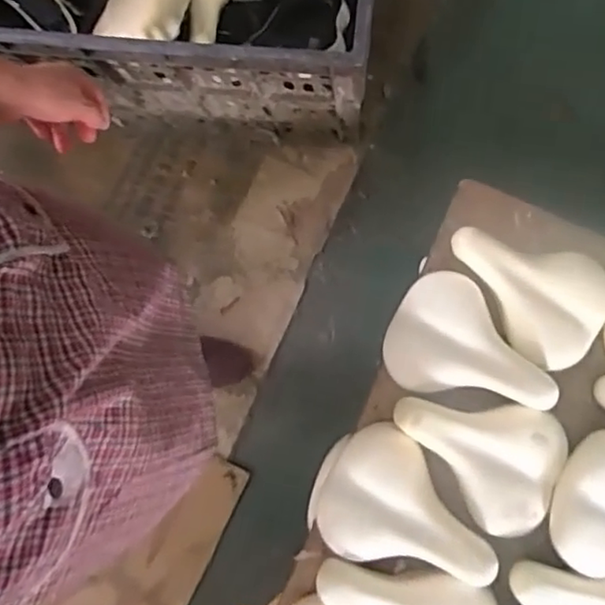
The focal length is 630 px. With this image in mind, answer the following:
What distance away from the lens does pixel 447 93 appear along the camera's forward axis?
1.311m

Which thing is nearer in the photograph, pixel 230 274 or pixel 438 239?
pixel 438 239

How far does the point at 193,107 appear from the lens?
3.723 feet

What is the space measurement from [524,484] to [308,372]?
48.6 centimetres

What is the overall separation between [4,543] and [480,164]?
3.616ft

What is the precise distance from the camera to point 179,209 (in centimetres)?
129.0

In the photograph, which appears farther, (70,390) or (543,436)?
(543,436)

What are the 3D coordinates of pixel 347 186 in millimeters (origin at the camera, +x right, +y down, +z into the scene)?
(95, -243, 1277)

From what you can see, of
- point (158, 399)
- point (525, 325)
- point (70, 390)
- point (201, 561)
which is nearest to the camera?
point (70, 390)

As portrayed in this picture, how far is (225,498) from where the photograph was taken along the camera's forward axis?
4.081ft

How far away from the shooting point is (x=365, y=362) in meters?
1.198

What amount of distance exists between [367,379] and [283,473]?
22.2cm

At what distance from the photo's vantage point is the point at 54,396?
0.493 meters

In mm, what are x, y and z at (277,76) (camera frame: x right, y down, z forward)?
(-39, -361, 970)

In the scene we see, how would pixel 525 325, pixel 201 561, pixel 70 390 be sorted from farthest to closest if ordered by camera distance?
1. pixel 201 561
2. pixel 525 325
3. pixel 70 390

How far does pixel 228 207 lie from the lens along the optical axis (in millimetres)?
1287

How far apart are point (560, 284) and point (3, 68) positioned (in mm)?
716

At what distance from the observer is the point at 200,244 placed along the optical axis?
51.20 inches

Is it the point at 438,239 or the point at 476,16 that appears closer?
the point at 438,239

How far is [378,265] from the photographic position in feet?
4.164

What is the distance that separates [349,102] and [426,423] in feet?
1.710

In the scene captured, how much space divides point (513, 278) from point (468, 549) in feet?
1.166

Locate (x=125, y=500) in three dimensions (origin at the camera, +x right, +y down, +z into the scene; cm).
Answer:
(-16.4, 18.2, 66.9)
